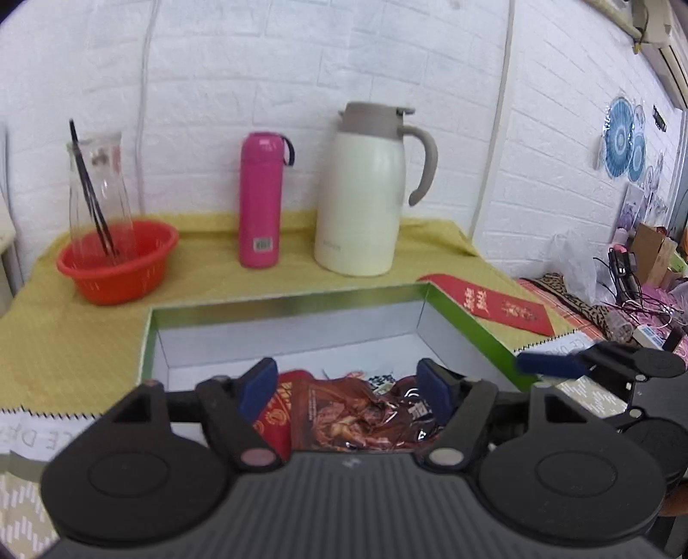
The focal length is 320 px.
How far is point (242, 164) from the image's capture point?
1.340 ft

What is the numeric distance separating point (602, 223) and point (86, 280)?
144.1 centimetres

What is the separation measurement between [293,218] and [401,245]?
0.702 ft

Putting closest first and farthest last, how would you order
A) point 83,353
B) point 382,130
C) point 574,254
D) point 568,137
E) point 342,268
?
point 83,353
point 382,130
point 342,268
point 568,137
point 574,254

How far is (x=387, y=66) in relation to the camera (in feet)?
1.502

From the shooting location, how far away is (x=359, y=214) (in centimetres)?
45.5

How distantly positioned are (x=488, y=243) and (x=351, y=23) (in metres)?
0.583

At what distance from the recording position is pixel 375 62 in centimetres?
44.7

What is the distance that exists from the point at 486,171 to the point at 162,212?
0.646 m

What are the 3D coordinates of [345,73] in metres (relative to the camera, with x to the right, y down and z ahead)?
(-0.015, -0.350, 0.443)

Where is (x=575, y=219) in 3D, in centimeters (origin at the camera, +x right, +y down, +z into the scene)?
(72.2, -21.9, 84.8)

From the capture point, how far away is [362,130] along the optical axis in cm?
41.1

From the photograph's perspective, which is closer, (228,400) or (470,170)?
(228,400)

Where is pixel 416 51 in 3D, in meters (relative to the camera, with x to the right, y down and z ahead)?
(0.111, -0.422, 0.456)

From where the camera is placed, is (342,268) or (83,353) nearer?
(83,353)

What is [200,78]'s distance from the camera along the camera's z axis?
366mm

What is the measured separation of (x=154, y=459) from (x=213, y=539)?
0.083ft

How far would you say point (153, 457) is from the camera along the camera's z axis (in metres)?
0.050

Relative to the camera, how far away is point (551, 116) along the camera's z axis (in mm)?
620

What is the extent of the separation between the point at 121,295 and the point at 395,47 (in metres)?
0.573

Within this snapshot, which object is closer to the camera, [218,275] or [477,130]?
[218,275]

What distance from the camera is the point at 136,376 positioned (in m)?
0.243

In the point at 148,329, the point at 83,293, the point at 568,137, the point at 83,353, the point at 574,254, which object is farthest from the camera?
the point at 574,254
